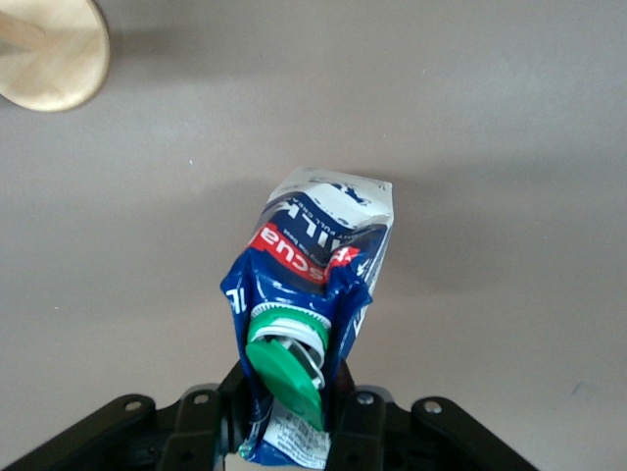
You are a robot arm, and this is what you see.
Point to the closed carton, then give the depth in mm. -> The camera can't see the closed carton from here.
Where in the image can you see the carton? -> column 313, row 275
